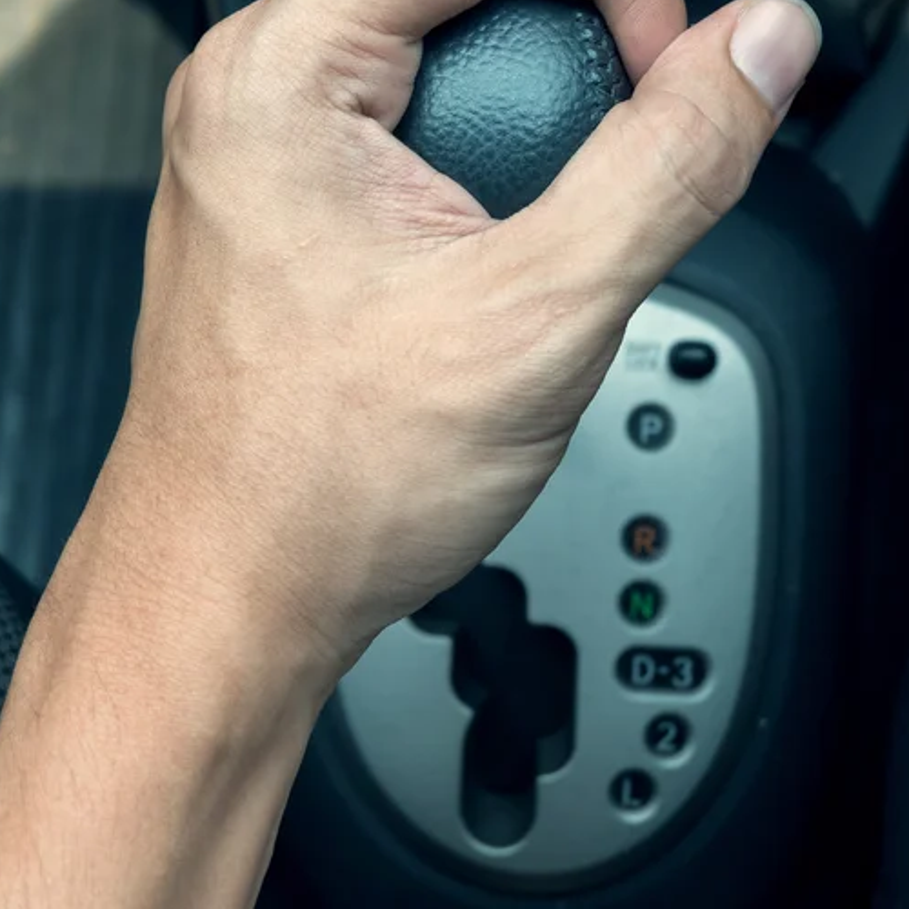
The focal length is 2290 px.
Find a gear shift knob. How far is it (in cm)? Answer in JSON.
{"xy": [513, 93], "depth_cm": 46.4}
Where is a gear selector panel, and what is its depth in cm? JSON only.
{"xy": [591, 624], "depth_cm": 61.8}
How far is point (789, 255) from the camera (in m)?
0.640
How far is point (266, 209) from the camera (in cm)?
47.6
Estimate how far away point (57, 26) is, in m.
0.841
